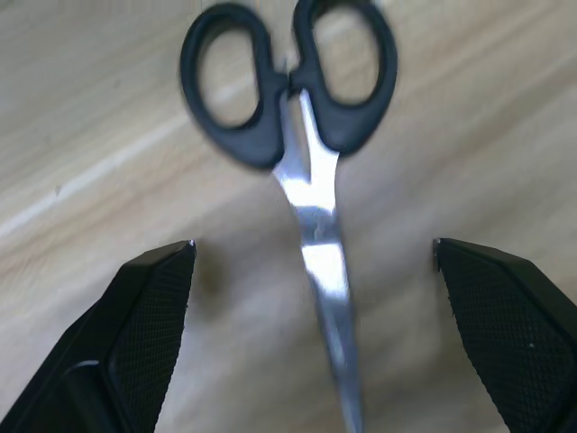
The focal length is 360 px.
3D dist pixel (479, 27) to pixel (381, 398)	11.6 cm
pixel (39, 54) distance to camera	11.9 cm
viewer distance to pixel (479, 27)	10.8 cm
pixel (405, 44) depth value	10.9 cm
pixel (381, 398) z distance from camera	10.3 cm
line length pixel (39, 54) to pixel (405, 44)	12.1 cm
